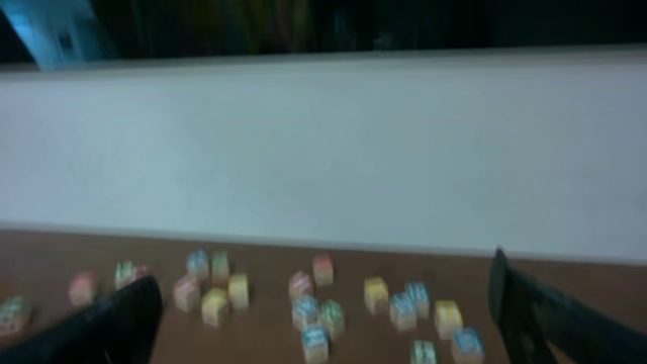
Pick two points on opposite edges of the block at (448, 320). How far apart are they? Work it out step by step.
Actual size ≈ 3.6 cm
Opposite edges: (435, 320), (461, 320)
Size in pixels = 461 - 435 = 26 px
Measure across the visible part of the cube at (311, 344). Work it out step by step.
Actual size ≈ 3.2 cm
Opposite edges: (302, 346), (326, 343)
Size in pixels = sqrt((326 - 302)^2 + (346 - 343)^2) = 24 px
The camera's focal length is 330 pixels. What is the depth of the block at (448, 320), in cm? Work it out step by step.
Distance = focal length * actual size / size in pixels = 330 * 3.6 / 26 = 45.7 cm
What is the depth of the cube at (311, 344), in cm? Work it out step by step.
Distance = focal length * actual size / size in pixels = 330 * 3.2 / 24 = 44.0 cm
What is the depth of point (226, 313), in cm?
51.2
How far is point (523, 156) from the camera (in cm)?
57.7
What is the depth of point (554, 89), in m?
0.533
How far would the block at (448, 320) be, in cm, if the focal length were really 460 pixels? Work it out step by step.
Distance = focal length * actual size / size in pixels = 460 * 3.6 / 26 = 63.7 cm
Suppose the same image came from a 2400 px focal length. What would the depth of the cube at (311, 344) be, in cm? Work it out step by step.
Distance = focal length * actual size / size in pixels = 2400 * 3.2 / 24 = 320.0 cm
